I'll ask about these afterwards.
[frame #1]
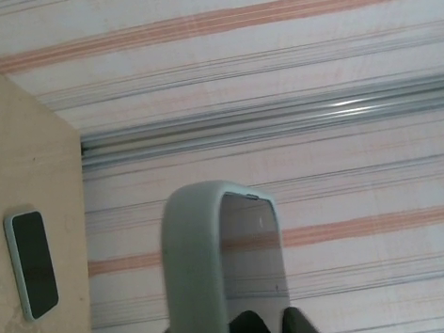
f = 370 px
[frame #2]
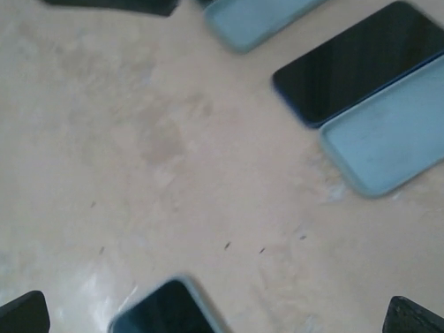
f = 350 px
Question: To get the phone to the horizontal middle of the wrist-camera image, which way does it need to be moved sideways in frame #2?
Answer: Left

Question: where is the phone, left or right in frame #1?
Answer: Left

